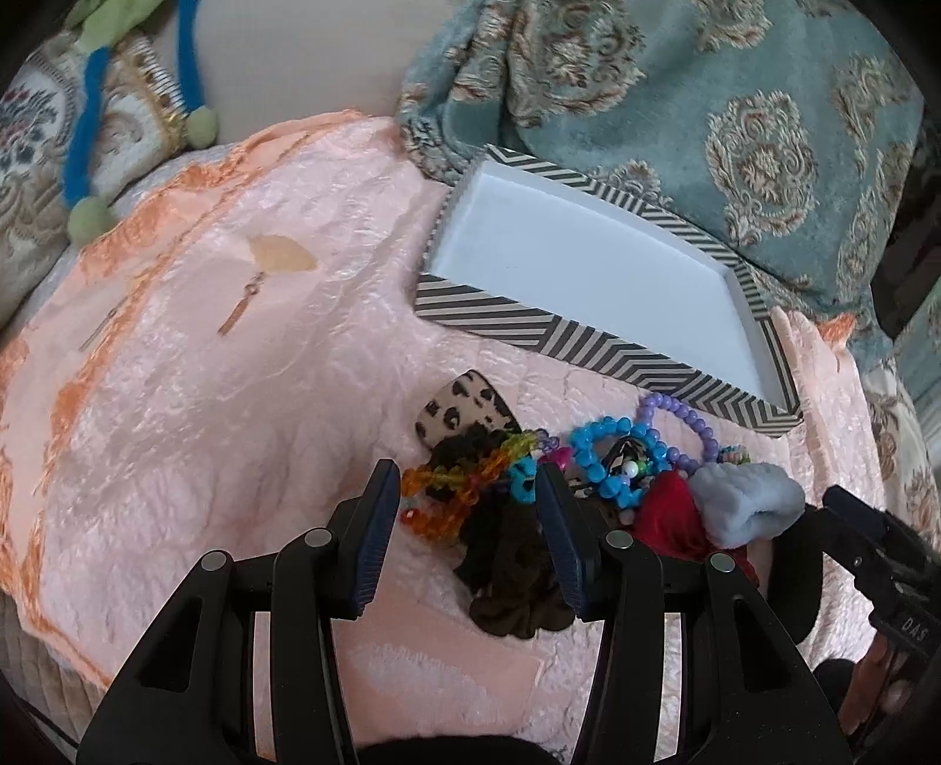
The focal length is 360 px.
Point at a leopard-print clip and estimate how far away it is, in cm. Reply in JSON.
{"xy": [469, 399], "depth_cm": 15.9}
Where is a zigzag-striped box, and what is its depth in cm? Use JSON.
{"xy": [537, 309], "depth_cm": 18.6}
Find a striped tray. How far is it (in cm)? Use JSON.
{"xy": [442, 301], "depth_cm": 19.7}
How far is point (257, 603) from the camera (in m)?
0.062
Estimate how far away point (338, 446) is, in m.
0.141
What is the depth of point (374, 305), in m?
0.188
